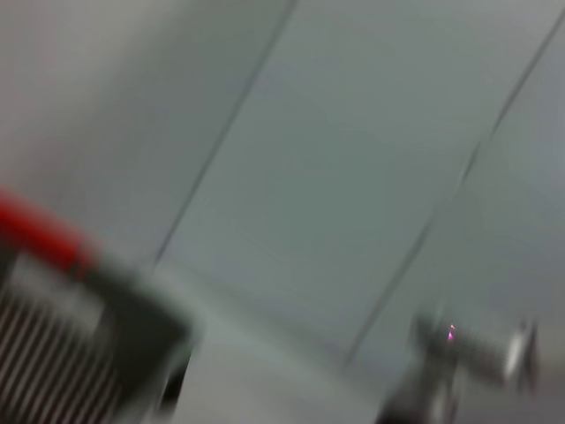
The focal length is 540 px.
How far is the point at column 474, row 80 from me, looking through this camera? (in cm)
~86.1 cm

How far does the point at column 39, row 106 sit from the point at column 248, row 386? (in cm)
~47.5 cm

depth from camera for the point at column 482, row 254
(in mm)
~883 mm

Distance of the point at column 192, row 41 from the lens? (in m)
~0.666 m

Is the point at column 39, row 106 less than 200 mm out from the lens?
no

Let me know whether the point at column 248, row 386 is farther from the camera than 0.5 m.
yes

